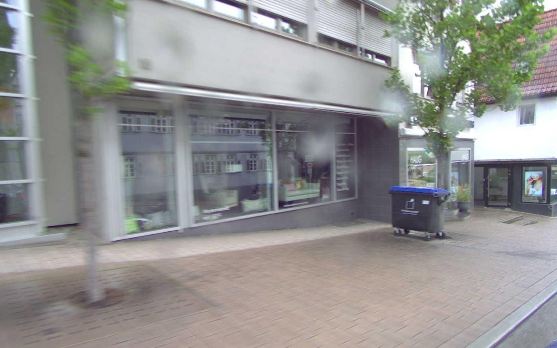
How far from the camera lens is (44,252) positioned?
5.52 m

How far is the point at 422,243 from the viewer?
348 inches

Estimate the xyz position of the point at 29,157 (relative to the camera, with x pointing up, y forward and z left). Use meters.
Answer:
(0.29, 5.93, 4.31)

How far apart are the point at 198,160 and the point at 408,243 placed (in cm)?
558

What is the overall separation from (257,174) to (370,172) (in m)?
4.31

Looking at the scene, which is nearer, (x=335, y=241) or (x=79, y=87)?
(x=79, y=87)

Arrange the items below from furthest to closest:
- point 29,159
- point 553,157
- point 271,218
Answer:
1. point 553,157
2. point 271,218
3. point 29,159

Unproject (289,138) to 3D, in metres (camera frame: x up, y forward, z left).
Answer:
(1.11, 11.84, -0.32)

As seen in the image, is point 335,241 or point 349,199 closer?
point 335,241

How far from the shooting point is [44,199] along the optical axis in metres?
6.92

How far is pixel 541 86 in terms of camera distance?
735 inches

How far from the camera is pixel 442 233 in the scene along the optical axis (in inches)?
392

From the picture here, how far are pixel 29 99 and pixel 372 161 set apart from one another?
10122mm

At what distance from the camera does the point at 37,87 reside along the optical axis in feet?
22.4

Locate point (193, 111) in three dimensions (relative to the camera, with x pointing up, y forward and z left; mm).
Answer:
(1365, 8121, 1945)

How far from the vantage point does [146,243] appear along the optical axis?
679 cm

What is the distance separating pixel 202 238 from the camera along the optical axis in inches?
300

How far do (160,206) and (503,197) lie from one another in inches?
867

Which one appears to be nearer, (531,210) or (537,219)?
(537,219)

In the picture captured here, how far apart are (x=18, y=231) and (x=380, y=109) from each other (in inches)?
382

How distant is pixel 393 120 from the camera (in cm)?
1074

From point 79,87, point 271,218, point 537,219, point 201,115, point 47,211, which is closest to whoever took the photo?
point 79,87

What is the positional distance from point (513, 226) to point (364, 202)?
4777mm
